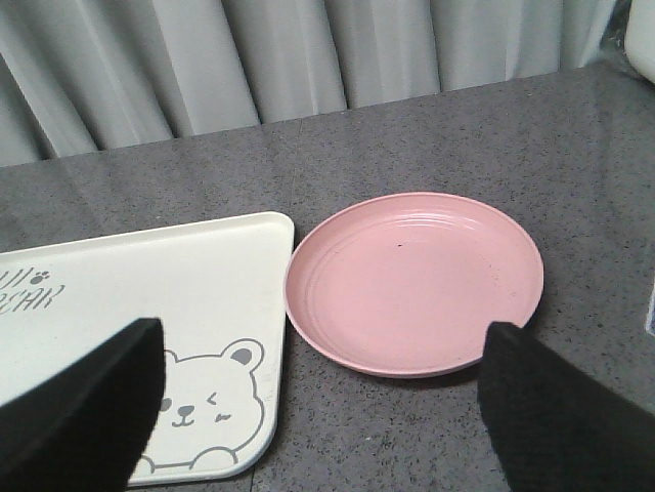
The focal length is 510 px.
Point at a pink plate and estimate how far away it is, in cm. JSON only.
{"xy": [396, 287], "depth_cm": 41.8}
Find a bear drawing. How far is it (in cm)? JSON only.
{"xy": [212, 407], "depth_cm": 36.2}
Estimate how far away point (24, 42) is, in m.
0.667
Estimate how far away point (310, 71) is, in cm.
68.5
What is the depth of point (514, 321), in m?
0.350
